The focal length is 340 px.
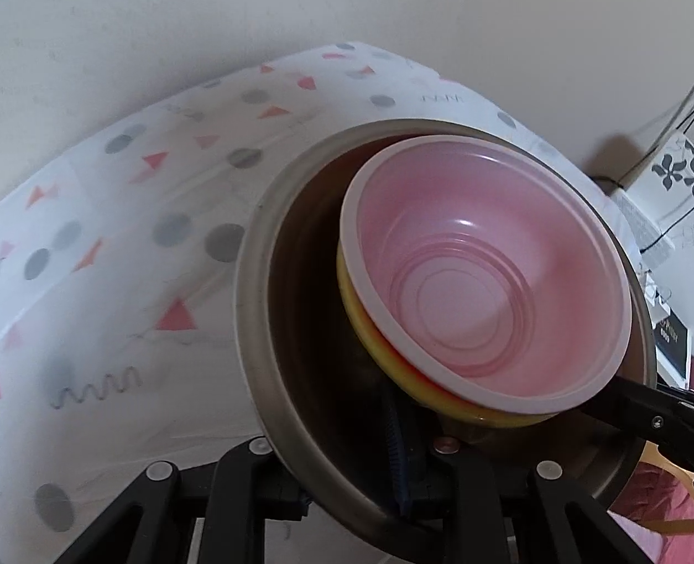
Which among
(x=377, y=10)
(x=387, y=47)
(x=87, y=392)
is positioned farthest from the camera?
(x=387, y=47)

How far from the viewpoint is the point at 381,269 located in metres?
0.130

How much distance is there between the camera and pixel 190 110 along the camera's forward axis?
1.019 ft

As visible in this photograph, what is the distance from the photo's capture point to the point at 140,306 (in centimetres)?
18.7

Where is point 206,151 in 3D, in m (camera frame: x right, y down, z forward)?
(-0.129, -0.120, 0.276)

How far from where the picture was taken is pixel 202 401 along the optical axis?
167 millimetres

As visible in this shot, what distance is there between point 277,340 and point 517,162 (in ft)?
0.391

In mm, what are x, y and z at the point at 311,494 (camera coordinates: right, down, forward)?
(-9, 53, 73)

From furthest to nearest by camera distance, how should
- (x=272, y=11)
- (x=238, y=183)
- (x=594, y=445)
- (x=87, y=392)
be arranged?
1. (x=272, y=11)
2. (x=238, y=183)
3. (x=87, y=392)
4. (x=594, y=445)

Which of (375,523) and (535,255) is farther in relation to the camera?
(535,255)

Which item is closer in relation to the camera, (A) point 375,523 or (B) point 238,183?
(A) point 375,523

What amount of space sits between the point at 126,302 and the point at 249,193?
4.90 inches

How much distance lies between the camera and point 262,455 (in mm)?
76

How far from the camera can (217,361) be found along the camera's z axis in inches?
7.06

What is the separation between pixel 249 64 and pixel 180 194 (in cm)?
28.9

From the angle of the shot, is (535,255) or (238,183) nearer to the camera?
(535,255)

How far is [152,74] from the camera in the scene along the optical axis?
30.1 centimetres

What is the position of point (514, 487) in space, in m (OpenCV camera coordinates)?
(0.041, 0.051, 0.065)

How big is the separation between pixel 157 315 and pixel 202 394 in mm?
58

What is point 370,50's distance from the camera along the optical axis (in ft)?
1.497

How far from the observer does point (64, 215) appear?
0.715 feet

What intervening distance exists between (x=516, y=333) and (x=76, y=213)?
332 mm

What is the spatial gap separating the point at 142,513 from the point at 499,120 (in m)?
0.476
